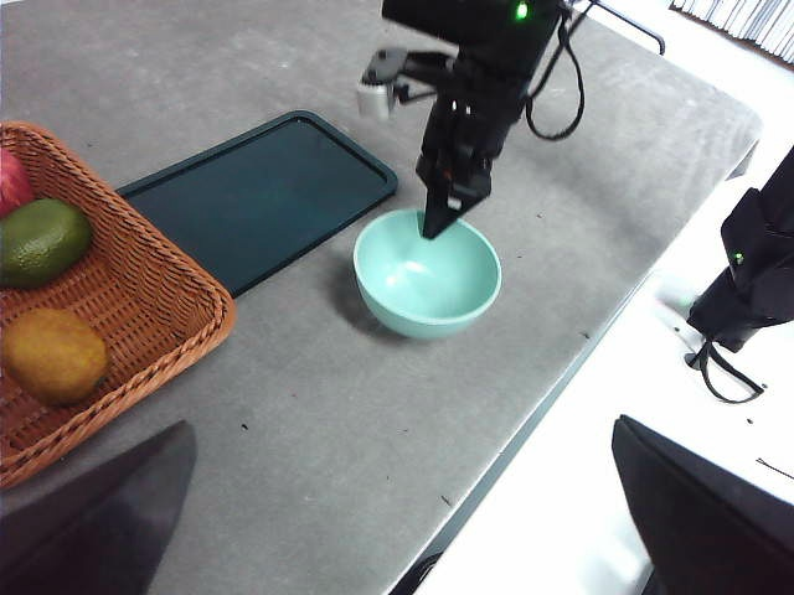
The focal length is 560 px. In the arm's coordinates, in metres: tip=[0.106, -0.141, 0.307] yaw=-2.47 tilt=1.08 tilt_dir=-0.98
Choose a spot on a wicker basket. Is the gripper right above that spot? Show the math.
Wicker basket: pixel (174, 311)
Going straight down, the gripper lands: below the image
Offset right in the image: about -0.147 m
Offset up in the image: about 0.220 m
Image right, in the arm's axes = (cos(yaw), sin(yaw)) = (cos(-2.47), sin(-2.47)) = (-0.783, -0.622)
Image up, in the arm's axes = (-sin(yaw), cos(yaw)) = (0.622, -0.783)
Move = offset right * image right + offset up * image up = -0.147 * (-0.783, -0.622) + 0.220 * (0.622, -0.783) = (0.252, -0.081) m
Goal = tip + move = (0.106, -0.141) + (0.252, -0.081) = (0.358, -0.222) m
Length of the move = sqrt(0.252^2 + (-0.081)^2) = 0.265 m
Lined up (within 0.02 m)? 0.265 >= 0.02, so no
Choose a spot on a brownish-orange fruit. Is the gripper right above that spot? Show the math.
Brownish-orange fruit: pixel (52, 355)
Going straight down, the gripper lands: below the image
Offset right in the image: about -0.202 m
Offset up in the image: about 0.156 m
Image right, in the arm's axes = (cos(yaw), sin(yaw)) = (cos(-2.47), sin(-2.47)) = (-0.783, -0.622)
Image up, in the arm's axes = (-sin(yaw), cos(yaw)) = (0.622, -0.783)
Move = offset right * image right + offset up * image up = -0.202 * (-0.783, -0.622) + 0.156 * (0.622, -0.783) = (0.255, 0.003) m
Goal = tip + move = (0.106, -0.141) + (0.255, 0.003) = (0.361, -0.138) m
Length of the move = sqrt(0.255^2 + 0.003^2) = 0.255 m
Lined up (within 0.02 m)? 0.255 >= 0.02, so no
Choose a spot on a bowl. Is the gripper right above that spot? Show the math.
Bowl: pixel (428, 275)
Going straight down, the gripper lands: below the image
Offset right in the image: about 0.057 m
Offset up in the image: about 0.296 m
Image right, in the arm's axes = (cos(yaw), sin(yaw)) = (cos(-2.47), sin(-2.47)) = (-0.783, -0.622)
Image up, in the arm's axes = (-sin(yaw), cos(yaw)) = (0.622, -0.783)
Move = offset right * image right + offset up * image up = 0.057 * (-0.783, -0.622) + 0.296 * (0.622, -0.783) = (0.139, -0.267) m
Goal = tip + move = (0.106, -0.141) + (0.139, -0.267) = (0.245, -0.408) m
Length of the move = sqrt(0.139^2 + (-0.267)^2) = 0.301 m
Lined up (within 0.02 m)? 0.301 >= 0.02, so no
